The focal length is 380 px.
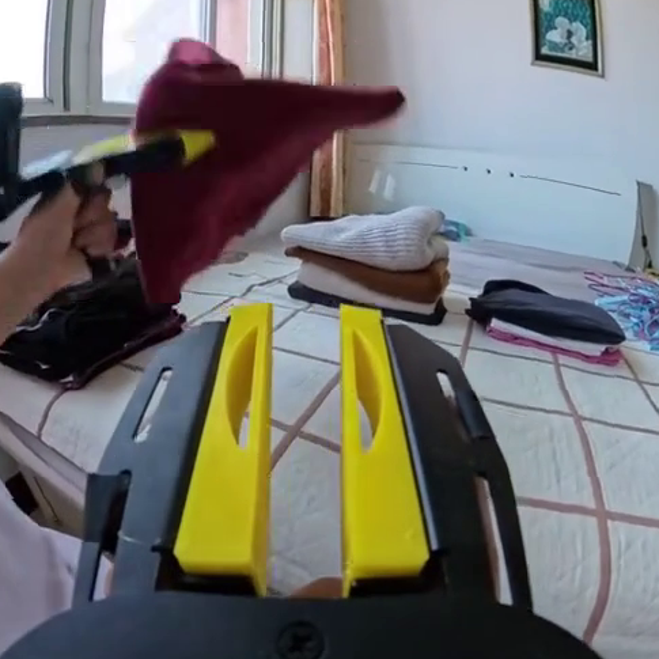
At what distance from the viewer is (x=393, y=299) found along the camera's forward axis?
0.779m

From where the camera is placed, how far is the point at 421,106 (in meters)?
2.068

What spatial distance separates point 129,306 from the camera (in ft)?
1.880

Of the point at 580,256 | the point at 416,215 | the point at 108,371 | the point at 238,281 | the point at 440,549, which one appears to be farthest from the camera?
the point at 580,256

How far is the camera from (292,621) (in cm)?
4.4

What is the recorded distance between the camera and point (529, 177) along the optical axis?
196.5 cm

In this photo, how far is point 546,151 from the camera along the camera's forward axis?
6.166 ft

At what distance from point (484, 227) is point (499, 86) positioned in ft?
2.820

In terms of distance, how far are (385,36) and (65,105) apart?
191.3 cm

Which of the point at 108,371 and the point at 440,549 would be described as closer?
the point at 440,549

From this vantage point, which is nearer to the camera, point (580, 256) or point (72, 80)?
point (72, 80)

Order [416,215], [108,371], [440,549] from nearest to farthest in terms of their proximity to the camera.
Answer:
[440,549] → [108,371] → [416,215]

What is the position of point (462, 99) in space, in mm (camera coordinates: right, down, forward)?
(795, -1360, 1966)

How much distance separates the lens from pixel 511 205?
2051 mm

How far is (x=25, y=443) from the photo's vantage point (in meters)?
0.484

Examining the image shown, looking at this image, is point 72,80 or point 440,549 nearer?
point 440,549

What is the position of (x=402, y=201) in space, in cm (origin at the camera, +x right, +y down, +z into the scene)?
(46.3, -80.0, 230.1)

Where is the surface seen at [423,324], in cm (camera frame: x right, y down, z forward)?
(19.1, -1.2, 76.2)

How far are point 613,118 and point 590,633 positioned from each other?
250.5cm

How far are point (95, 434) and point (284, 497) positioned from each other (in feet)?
0.896

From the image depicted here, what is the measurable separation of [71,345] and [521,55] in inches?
100.36

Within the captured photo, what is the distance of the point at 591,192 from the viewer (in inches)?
72.26

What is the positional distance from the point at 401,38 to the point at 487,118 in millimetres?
718
